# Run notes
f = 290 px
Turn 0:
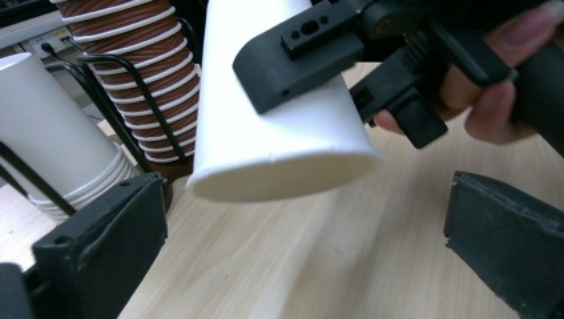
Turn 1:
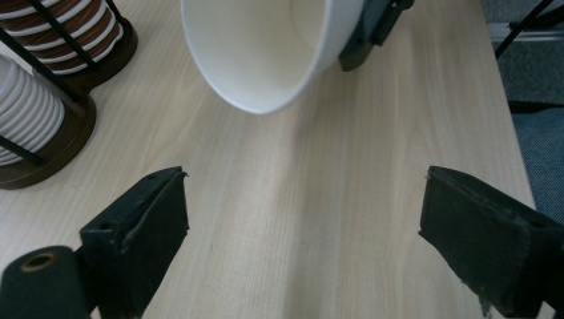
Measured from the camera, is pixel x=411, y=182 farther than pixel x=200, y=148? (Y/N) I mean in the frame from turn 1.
N
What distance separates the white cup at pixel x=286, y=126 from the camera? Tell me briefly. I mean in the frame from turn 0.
Close to 9.3 cm.
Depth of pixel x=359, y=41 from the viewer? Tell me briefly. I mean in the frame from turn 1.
Close to 14.9 cm.
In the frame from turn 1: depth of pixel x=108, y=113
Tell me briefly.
Somewhere near 25.7 cm.
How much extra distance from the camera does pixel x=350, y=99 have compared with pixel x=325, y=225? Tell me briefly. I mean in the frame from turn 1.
4.6 cm.
